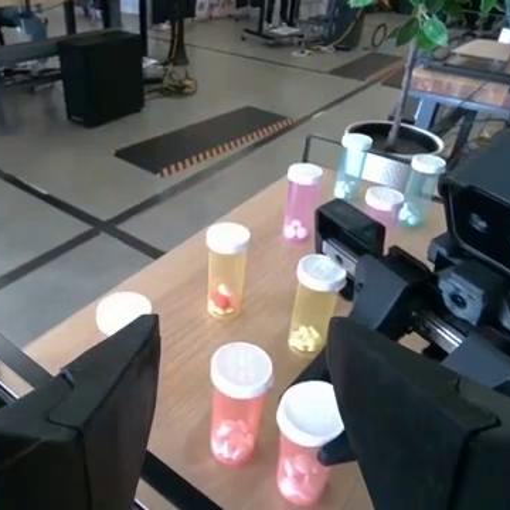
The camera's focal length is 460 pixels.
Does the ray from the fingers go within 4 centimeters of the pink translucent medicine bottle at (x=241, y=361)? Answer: no
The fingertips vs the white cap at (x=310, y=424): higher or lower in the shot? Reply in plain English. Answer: The fingertips are higher in the shot.
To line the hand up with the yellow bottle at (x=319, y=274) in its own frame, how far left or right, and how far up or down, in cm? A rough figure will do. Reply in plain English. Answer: To line the gripper up with the yellow bottle at (x=319, y=274) in its own frame, it should move 5 centimeters right and 4 centimeters down.
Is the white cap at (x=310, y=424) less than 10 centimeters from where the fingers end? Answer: yes
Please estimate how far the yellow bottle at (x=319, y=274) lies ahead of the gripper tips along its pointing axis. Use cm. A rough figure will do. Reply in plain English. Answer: To be level with the yellow bottle at (x=319, y=274), the gripper must still advance 14 centimeters.
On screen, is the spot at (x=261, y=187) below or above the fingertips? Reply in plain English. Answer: The spot at (x=261, y=187) appears above the fingertips in the image.
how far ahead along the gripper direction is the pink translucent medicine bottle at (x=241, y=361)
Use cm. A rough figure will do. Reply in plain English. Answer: Looking down the gripper's axis, the fingertips are behind the pink translucent medicine bottle at (x=241, y=361) by 7 centimeters.
